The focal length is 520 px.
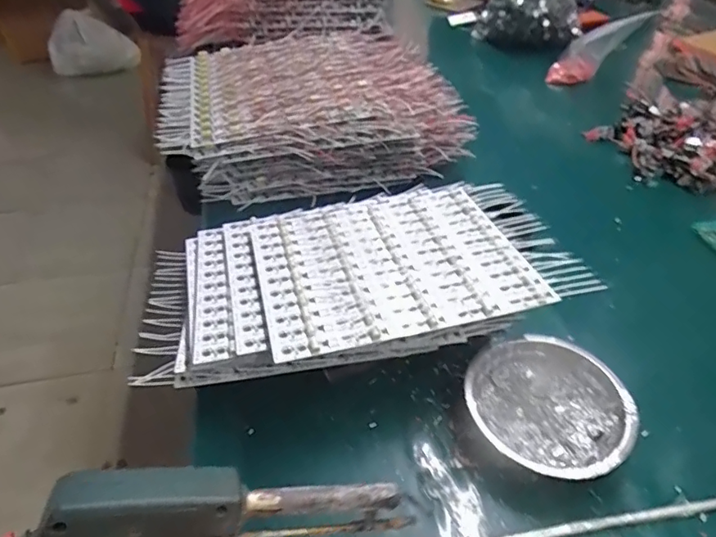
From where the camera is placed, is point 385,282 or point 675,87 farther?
point 675,87

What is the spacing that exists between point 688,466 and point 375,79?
21.45 inches

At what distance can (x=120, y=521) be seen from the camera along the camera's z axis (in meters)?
0.223

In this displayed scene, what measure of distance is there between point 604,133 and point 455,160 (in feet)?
0.832

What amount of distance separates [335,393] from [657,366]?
31.3 centimetres

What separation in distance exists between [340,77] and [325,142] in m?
0.128

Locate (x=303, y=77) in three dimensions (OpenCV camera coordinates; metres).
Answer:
(-0.072, -0.253, 0.693)

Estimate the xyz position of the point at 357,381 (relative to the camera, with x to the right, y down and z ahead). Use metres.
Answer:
(-0.001, 0.100, 0.462)

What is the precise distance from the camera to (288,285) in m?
0.452

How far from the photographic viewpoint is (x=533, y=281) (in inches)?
17.24

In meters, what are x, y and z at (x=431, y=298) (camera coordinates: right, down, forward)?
(0.060, 0.024, 0.426)

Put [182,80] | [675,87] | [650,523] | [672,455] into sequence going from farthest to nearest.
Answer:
[675,87] → [182,80] → [672,455] → [650,523]

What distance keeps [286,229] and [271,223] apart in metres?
0.023

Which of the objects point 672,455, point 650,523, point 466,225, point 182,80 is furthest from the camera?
point 182,80

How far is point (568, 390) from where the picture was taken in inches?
17.88

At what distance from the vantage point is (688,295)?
55.0 centimetres

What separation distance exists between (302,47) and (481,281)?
48.3 centimetres

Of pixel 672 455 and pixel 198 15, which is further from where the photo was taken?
pixel 198 15

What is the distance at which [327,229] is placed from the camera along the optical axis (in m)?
0.516

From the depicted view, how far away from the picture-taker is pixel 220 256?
524 millimetres

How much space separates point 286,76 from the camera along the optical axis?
0.695 meters

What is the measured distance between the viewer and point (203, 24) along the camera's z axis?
3.326ft
